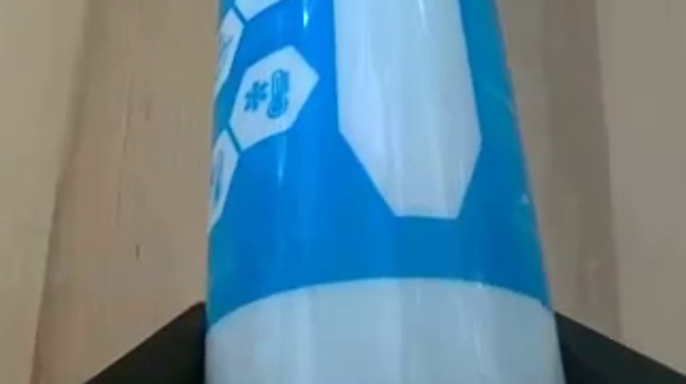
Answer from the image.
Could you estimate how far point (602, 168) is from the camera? 172 mm
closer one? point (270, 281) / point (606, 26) point (270, 281)
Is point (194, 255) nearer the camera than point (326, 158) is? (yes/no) no
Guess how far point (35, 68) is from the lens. 191 mm
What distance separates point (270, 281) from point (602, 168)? 120 mm
